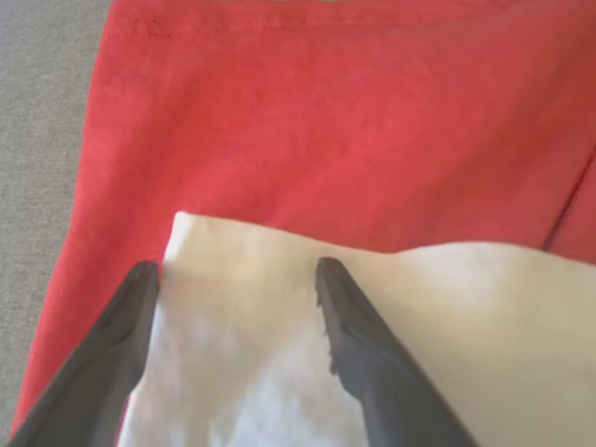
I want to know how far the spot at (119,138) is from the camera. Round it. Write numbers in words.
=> thirteen centimetres
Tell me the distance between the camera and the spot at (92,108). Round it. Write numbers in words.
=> fourteen centimetres
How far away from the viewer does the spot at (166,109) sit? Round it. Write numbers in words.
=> thirteen centimetres
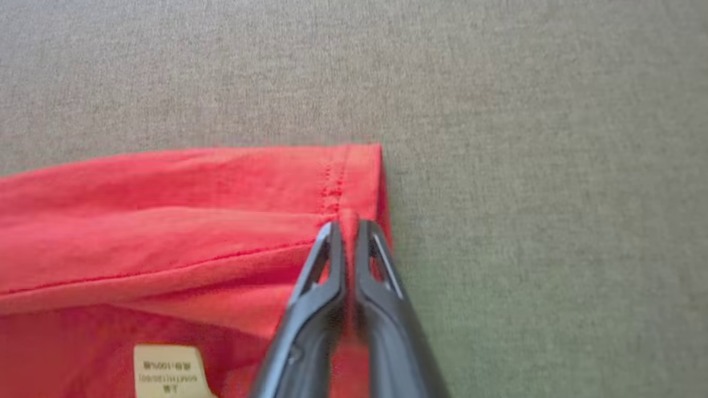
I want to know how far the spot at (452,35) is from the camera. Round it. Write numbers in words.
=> eighteen centimetres
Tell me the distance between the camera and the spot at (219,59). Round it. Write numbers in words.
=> twenty centimetres
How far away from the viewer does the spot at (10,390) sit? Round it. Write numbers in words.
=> sixteen centimetres
